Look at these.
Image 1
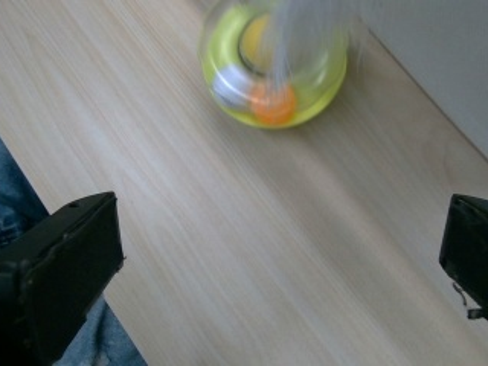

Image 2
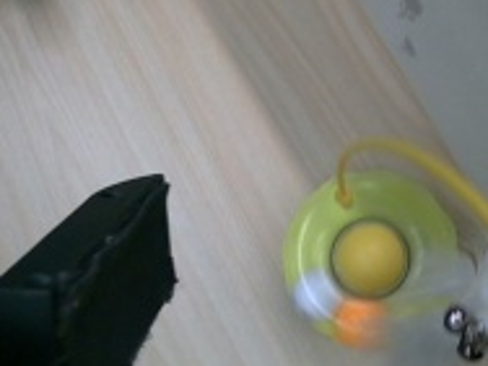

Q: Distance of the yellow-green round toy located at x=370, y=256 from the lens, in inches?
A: 10.0 inches
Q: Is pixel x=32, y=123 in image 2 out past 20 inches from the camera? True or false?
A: false
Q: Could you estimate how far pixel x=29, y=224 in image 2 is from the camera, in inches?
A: 14.2 inches
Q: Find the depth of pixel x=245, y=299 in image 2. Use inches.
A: 12.7 inches
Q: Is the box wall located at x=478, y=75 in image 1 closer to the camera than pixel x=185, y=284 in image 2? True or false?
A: true
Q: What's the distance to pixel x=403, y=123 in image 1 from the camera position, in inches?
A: 8.7 inches
